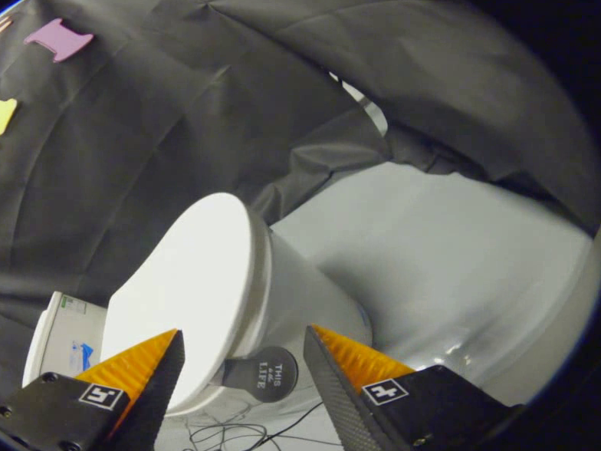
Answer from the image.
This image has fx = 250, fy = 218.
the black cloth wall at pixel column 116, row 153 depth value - 662 mm.
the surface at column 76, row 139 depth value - 535 mm.
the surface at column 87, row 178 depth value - 635 mm.
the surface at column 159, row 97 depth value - 638 mm.
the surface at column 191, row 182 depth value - 894 mm.
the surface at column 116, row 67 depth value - 469 mm.
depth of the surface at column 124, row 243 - 866 mm.
